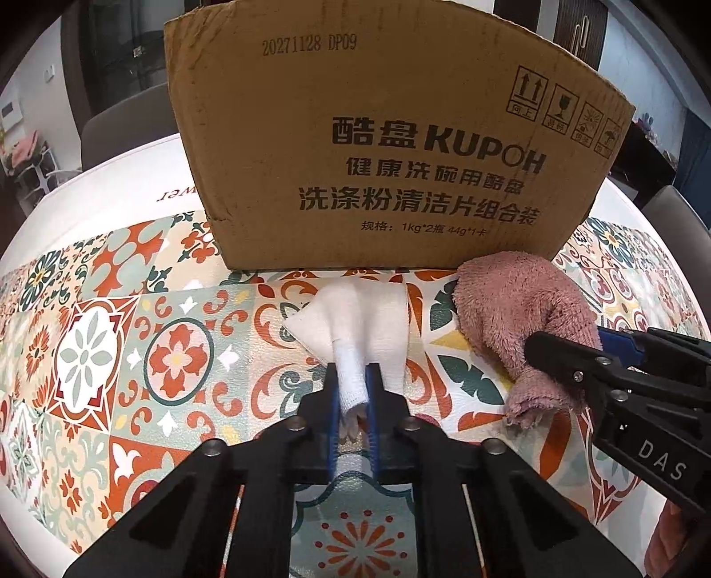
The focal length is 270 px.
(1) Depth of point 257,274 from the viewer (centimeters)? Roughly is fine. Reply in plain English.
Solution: Along the camera's viewing axis, point 257,274 is 16 cm out.
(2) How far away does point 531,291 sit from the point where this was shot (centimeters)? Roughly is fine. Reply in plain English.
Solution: Relative to the camera, point 531,291 sits at a depth of 11 cm.
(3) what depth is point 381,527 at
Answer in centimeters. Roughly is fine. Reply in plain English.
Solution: The camera sees point 381,527 at a depth of 9 cm.
